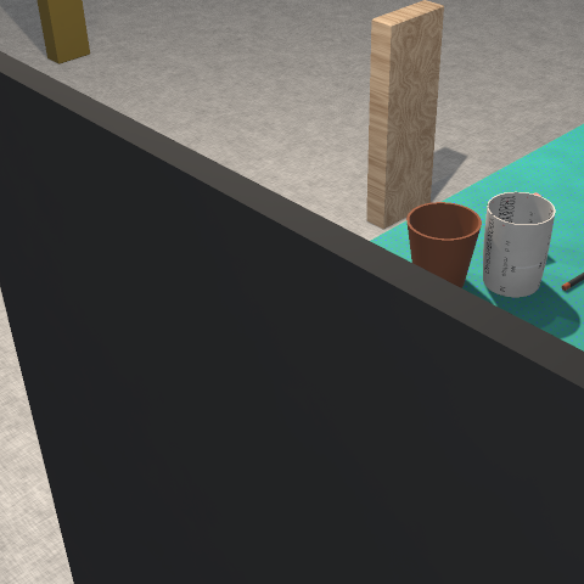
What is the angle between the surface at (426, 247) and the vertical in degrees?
Approx. 9 degrees.
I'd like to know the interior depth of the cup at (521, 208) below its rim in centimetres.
Approx. 9.5 centimetres.
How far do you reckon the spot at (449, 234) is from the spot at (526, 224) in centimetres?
Approx. 8.9 centimetres.
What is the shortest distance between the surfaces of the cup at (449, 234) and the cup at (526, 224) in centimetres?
Approx. 0.5 centimetres.
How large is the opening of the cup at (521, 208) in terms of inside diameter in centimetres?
Approx. 7.2 centimetres.
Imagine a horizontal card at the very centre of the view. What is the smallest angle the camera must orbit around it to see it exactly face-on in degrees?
Approx. 55 degrees.
